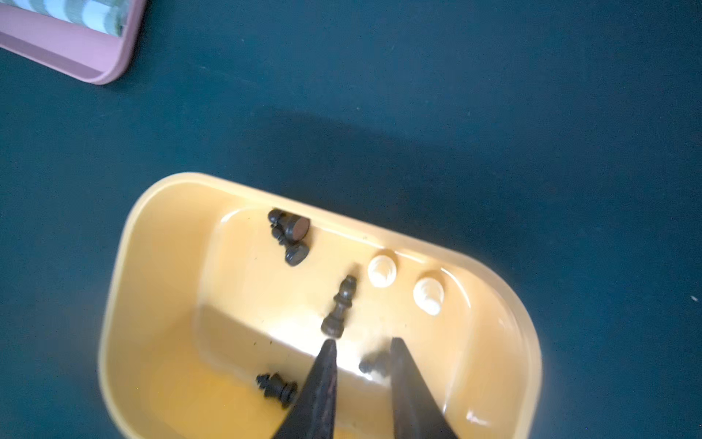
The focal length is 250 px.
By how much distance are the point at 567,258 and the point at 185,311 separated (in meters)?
0.30

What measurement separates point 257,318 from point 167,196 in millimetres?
115

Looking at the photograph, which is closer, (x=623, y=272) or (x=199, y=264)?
(x=623, y=272)

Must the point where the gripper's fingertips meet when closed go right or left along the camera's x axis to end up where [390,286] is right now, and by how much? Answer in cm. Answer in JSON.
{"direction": "right", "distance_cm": 2.7}

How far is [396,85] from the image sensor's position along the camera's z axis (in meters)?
0.20

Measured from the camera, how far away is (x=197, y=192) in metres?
0.17

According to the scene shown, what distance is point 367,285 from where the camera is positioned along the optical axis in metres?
0.20

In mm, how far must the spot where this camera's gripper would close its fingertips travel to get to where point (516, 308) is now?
79

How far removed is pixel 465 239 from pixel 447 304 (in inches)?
1.85

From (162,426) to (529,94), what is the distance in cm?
33.0

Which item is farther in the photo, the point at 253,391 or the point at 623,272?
the point at 253,391

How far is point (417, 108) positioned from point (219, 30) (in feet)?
0.65

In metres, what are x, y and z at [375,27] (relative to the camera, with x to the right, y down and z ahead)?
(0.017, -0.143, 0.201)

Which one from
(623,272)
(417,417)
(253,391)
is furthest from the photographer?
(253,391)

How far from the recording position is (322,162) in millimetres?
208

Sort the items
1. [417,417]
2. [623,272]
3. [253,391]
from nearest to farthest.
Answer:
[417,417] < [623,272] < [253,391]

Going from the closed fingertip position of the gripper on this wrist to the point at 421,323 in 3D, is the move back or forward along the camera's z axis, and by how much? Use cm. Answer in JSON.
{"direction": "forward", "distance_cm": 9.3}

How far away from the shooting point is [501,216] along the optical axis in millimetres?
181

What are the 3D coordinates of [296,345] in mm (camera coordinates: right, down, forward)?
(-48, 101, 206)

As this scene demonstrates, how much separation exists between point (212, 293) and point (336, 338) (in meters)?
0.12

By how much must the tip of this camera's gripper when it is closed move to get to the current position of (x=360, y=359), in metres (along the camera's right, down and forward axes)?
(0.004, 0.056, 0.101)

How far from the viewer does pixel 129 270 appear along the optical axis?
0.535ft

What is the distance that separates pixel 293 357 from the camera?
0.676 ft

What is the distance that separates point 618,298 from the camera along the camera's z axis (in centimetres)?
16.6

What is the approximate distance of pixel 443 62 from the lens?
0.625 feet

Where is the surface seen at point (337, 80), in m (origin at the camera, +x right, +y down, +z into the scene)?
(-0.015, -0.106, 0.207)

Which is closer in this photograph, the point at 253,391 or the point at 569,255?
the point at 569,255
